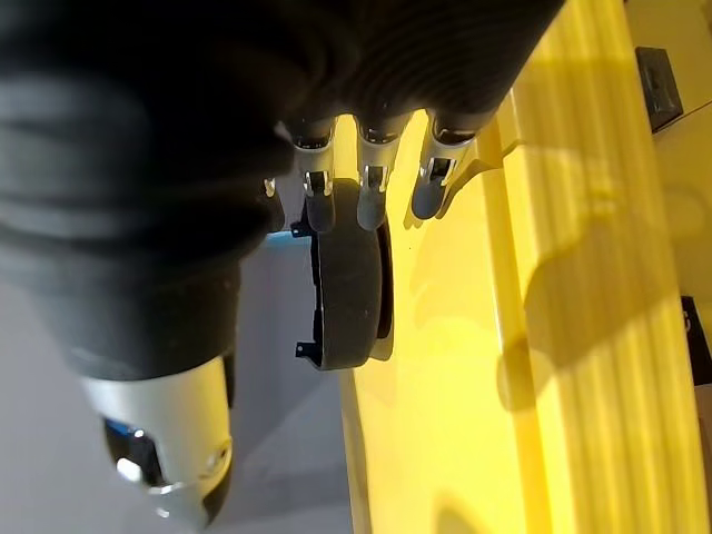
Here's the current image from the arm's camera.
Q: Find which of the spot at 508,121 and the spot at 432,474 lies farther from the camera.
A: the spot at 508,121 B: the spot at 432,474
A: B
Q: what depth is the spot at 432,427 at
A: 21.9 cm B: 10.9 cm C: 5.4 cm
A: A
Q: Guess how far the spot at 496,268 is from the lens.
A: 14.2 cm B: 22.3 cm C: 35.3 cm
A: A
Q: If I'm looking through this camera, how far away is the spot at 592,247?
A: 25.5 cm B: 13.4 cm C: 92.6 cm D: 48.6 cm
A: B
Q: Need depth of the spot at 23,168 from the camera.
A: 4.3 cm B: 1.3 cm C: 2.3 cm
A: A
